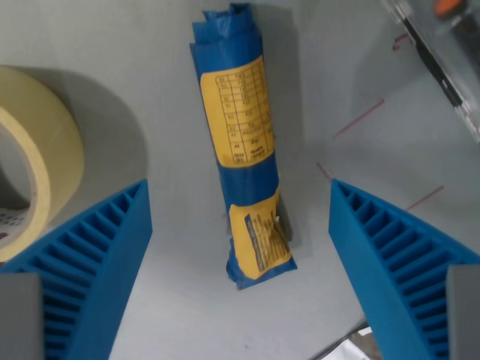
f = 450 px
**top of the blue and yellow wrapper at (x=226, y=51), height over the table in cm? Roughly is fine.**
3 centimetres

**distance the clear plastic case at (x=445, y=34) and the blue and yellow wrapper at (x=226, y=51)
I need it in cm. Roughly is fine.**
11 centimetres

